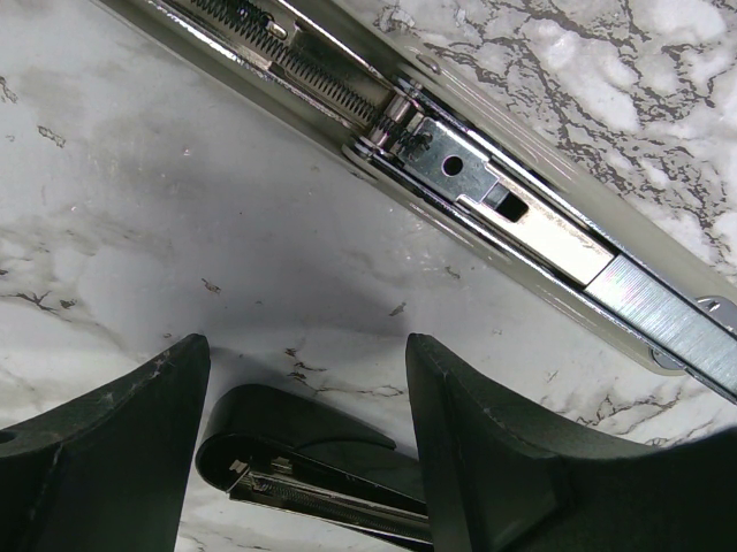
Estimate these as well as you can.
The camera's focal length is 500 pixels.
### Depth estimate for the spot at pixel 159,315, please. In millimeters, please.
141 mm

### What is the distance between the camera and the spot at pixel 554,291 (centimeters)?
15.2 cm

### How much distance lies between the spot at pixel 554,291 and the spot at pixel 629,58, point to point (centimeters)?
6.4 cm

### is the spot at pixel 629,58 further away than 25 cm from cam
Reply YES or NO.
NO

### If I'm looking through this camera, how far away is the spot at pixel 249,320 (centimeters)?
14.7 cm

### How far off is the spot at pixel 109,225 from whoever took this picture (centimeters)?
12.5 cm

